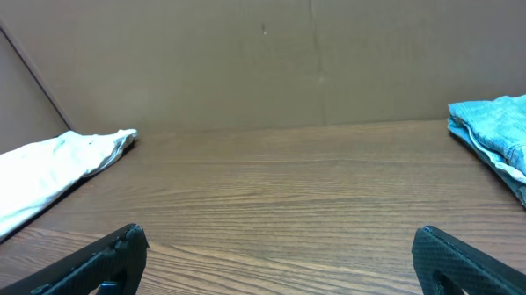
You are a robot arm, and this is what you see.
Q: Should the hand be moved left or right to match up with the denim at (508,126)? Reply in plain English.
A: The denim at (508,126) is positioned to the gripper's right.
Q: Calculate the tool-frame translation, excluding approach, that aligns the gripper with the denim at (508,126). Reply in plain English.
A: To line the gripper up with the denim at (508,126) in its own frame, it should move 30.4 cm right and 7.4 cm down.
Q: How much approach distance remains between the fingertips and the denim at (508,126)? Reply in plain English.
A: Projected onto the approach axis, the distance from the fingertips to the denim at (508,126) comes to 27.8 cm.
